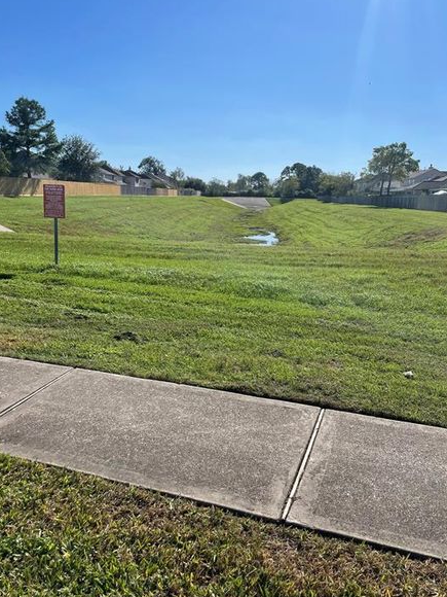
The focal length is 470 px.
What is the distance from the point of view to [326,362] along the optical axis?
171 inches

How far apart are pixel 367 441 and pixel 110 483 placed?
159 centimetres

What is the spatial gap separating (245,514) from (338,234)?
28.2m

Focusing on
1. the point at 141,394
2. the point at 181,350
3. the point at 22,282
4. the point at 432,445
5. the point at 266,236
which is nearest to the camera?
the point at 432,445

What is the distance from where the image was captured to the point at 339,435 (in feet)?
10.1

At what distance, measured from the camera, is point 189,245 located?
13.6 metres

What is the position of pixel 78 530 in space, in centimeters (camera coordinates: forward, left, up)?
(223, 67, -108)

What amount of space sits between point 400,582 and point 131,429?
1743 mm

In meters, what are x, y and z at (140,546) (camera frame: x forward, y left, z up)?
(2.15, 0.37, -1.11)

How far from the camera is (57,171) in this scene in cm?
7544

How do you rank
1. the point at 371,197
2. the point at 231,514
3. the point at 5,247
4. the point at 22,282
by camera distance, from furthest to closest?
the point at 371,197
the point at 5,247
the point at 22,282
the point at 231,514

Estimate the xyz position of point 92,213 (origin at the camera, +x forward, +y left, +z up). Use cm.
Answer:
(2986, 823, 535)

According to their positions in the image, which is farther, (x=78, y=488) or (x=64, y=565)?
(x=78, y=488)

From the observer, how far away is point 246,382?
3.83m

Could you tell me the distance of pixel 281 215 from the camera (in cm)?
4733

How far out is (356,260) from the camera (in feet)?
34.8

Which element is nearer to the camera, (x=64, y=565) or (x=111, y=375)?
(x=64, y=565)

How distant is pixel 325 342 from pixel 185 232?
998 inches

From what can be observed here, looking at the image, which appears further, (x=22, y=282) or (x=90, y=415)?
(x=22, y=282)

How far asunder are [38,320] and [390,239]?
21.7 metres

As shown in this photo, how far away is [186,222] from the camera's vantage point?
117 ft

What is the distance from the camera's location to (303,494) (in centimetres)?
251

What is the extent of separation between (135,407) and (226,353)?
1318mm
